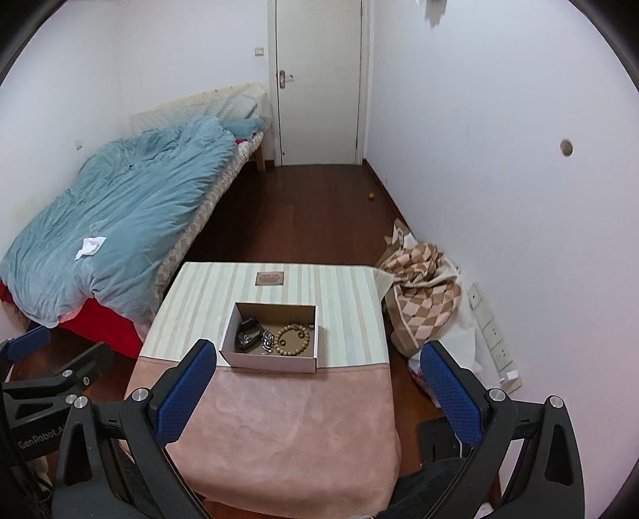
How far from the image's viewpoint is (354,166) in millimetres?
2463

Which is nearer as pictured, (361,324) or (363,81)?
(361,324)

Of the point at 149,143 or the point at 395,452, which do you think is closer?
the point at 395,452

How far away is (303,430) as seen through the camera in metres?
0.376

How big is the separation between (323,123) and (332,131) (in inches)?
4.82

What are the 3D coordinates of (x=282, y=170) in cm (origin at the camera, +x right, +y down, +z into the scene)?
(-35.4, -102.7, 234.6)

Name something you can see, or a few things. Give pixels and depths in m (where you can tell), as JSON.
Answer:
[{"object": "white cardboard box", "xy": [271, 361], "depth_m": 0.428}, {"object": "dark bracelet", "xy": [247, 330]}, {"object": "wooden bead bracelet", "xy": [294, 339]}]

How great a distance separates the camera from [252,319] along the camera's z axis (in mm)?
512

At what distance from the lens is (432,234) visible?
45.91 inches

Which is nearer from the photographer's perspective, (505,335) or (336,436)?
(336,436)

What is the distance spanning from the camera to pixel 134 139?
1490 millimetres

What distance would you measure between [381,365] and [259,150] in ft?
7.607

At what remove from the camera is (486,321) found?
0.729m

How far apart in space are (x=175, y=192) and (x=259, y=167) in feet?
5.620

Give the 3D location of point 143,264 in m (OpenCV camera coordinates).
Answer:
(-0.484, -0.019, 0.560)

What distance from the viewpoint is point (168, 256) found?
72.0 centimetres

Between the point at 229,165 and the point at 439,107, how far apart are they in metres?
1.186

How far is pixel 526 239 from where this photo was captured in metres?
0.527
